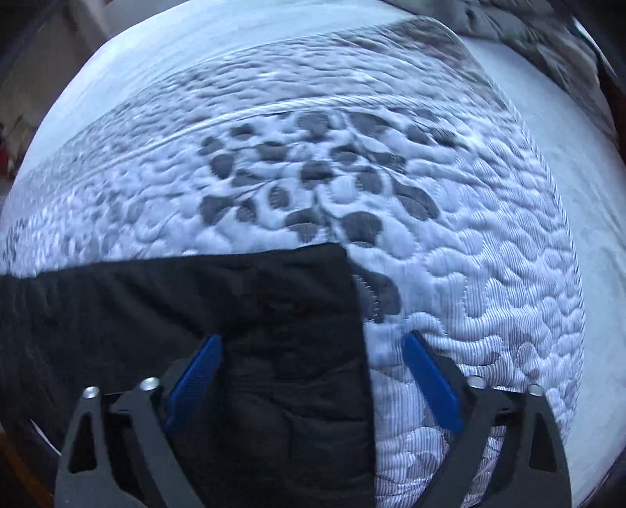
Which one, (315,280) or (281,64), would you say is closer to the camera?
(315,280)

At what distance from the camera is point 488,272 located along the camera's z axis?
0.110 metres

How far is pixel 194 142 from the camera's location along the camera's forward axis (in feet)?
0.523

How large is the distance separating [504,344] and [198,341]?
162 mm

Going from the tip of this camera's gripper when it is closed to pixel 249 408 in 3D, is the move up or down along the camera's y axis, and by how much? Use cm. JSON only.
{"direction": "down", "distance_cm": 2.5}

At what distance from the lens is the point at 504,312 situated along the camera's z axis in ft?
0.337

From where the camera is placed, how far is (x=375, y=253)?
120mm

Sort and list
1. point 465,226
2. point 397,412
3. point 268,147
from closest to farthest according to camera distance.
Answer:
point 397,412
point 465,226
point 268,147

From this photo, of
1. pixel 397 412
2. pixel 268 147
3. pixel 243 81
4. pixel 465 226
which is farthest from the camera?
pixel 243 81

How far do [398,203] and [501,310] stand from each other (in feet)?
0.285

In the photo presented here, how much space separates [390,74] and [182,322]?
24.8 centimetres

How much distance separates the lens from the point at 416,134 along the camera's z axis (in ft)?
0.451

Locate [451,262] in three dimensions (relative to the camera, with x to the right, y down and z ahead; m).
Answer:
(0.074, -0.002, 0.114)

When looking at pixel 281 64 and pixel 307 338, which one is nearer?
pixel 307 338

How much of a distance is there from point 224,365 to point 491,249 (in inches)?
6.13

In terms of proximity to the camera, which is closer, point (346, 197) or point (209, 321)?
point (209, 321)

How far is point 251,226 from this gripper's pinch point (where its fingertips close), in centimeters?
7.0

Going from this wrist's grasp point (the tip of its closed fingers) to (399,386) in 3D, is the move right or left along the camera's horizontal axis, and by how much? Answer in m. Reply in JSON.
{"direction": "right", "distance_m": 0.040}

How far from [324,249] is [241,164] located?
88 mm

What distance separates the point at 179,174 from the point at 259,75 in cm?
12.9

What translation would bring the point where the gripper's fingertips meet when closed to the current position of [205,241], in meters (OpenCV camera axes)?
(-0.065, -0.051, 0.004)

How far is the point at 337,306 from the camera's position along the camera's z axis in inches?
4.00

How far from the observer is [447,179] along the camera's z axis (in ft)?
0.416

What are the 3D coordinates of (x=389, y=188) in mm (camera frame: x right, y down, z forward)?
(44, -45, 129)

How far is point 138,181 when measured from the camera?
0.519 feet

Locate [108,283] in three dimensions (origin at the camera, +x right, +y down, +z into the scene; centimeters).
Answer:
(-12.8, 1.1, 10.9)

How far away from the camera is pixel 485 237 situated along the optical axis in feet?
0.378
